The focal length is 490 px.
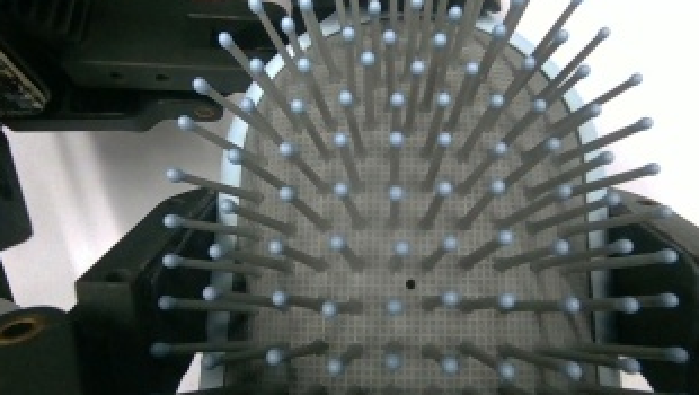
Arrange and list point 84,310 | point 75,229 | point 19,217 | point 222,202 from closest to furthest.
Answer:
1. point 84,310
2. point 222,202
3. point 19,217
4. point 75,229

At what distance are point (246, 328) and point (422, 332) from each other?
1.17 inches

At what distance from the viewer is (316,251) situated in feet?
0.279

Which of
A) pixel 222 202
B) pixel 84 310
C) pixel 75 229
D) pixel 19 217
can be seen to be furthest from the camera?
pixel 75 229

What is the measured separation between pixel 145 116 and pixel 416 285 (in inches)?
3.72

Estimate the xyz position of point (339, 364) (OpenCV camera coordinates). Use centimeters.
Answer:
(-0.2, 2.7, 7.9)

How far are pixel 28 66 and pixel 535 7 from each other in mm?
148

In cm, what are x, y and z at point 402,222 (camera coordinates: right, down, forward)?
(0.9, 0.4, 8.4)

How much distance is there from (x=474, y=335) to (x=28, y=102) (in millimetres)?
116

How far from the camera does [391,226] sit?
0.084 m

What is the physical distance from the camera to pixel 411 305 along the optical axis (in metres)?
0.081

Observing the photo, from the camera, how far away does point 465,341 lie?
78 millimetres

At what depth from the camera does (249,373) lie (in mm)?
80

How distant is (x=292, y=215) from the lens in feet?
0.288

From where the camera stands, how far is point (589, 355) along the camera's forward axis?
7.6 centimetres

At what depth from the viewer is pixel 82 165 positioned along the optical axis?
0.550 ft

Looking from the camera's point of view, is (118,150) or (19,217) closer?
(19,217)

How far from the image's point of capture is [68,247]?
16.6 cm

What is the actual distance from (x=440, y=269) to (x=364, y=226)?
15mm

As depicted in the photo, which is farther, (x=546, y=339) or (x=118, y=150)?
(x=118, y=150)

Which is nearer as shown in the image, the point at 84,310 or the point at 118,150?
the point at 84,310

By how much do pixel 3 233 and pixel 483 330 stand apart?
0.359 ft

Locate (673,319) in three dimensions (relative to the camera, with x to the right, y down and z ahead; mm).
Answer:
(49, 18, 72)
